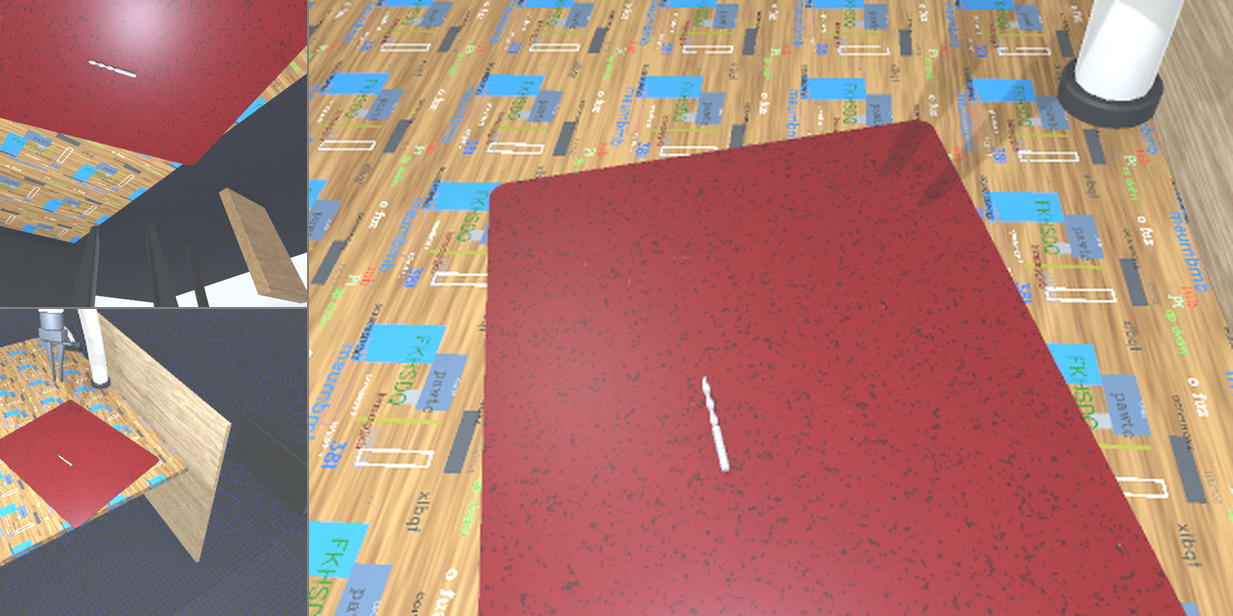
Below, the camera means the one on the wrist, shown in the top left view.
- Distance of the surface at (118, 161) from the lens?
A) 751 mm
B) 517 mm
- B
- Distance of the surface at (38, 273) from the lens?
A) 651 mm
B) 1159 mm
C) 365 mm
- A
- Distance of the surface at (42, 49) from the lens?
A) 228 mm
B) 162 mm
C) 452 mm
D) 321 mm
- D
